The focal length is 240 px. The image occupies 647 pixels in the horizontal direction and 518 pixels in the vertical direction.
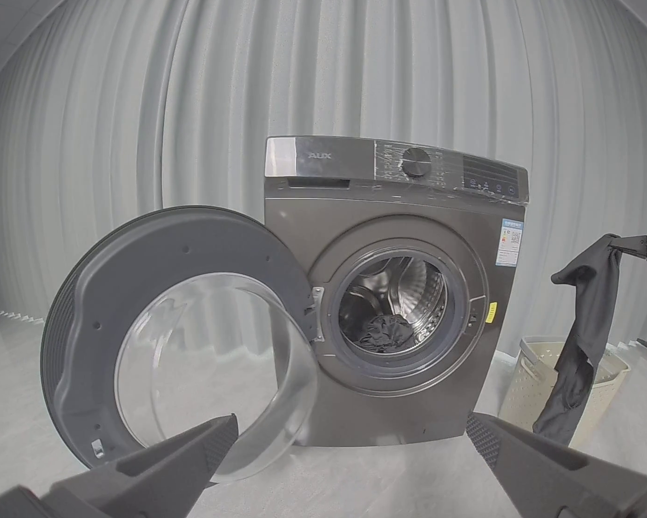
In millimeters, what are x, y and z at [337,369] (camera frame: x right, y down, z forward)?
(32, 275, 562)

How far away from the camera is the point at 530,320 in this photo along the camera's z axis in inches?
39.59

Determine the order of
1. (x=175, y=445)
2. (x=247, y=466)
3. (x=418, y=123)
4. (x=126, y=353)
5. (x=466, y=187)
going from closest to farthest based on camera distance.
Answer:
(x=175, y=445) → (x=126, y=353) → (x=247, y=466) → (x=466, y=187) → (x=418, y=123)

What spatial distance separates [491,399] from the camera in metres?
0.76

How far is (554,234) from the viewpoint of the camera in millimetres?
905

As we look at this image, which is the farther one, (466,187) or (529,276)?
(529,276)

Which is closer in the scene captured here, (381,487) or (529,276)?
(381,487)

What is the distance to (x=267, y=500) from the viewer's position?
442mm

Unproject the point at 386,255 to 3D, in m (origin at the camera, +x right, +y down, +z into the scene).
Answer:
(0.131, -0.010, 0.500)

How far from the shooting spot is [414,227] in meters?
0.49

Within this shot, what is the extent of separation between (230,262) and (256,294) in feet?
0.23

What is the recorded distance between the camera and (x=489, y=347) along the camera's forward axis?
53.1cm

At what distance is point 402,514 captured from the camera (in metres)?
0.38

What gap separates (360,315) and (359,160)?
51.8 cm

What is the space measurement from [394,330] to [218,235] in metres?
0.55

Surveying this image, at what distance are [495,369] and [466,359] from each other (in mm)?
702

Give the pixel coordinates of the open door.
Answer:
(178, 330)

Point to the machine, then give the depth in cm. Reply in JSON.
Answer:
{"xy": [394, 282], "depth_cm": 81.0}

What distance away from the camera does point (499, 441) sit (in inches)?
2.25
